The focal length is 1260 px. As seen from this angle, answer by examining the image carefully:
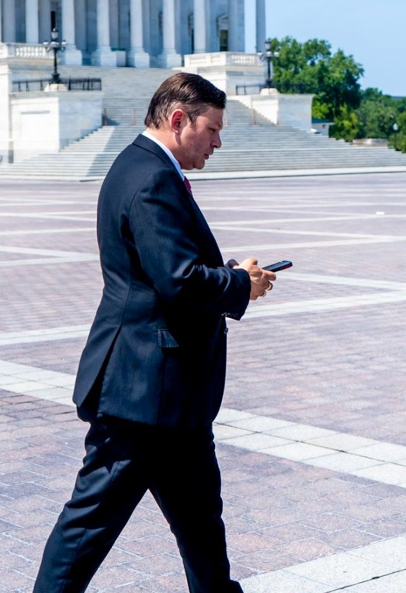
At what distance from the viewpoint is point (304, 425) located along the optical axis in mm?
7697

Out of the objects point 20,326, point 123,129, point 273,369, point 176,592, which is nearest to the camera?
point 176,592

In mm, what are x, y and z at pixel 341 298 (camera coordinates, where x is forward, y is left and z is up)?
(13066, -1431, -20)

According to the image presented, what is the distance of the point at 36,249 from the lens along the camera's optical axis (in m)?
18.9

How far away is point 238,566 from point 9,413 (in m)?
3.13

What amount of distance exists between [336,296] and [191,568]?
913 centimetres

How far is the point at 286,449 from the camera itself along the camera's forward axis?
23.5 ft

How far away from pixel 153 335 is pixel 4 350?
21.2ft

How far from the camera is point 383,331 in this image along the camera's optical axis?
11041 millimetres

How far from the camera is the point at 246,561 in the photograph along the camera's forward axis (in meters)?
5.38

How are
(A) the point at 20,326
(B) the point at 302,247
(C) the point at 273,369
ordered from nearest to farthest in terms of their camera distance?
(C) the point at 273,369, (A) the point at 20,326, (B) the point at 302,247

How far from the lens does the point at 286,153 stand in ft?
186

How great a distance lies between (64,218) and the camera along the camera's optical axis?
25257 millimetres

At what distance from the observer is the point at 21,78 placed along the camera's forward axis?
6176 cm

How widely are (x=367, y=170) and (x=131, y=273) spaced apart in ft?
166

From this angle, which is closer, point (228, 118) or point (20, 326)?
point (20, 326)

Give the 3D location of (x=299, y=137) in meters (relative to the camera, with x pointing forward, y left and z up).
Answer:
(60.57, -4.64, 7.64)

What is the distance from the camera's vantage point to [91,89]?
58925 millimetres

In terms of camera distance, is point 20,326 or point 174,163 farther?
point 20,326

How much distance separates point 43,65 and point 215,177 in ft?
67.1

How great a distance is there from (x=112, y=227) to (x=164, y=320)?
0.35 m

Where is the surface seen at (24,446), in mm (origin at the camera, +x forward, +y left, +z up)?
(7337, 1031, -864)

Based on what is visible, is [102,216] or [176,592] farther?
[176,592]
